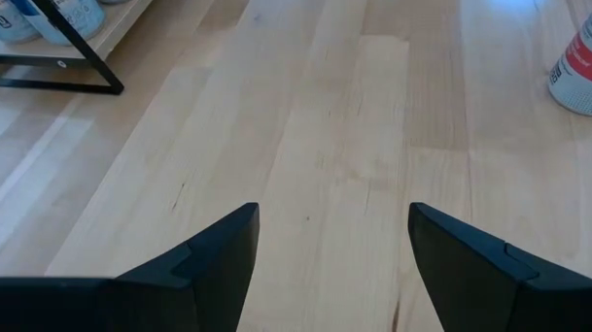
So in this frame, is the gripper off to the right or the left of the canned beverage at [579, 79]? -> left
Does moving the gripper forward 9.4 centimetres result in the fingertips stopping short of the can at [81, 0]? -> Yes
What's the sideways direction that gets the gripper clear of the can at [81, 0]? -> right
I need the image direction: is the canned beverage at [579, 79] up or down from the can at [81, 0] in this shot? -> down
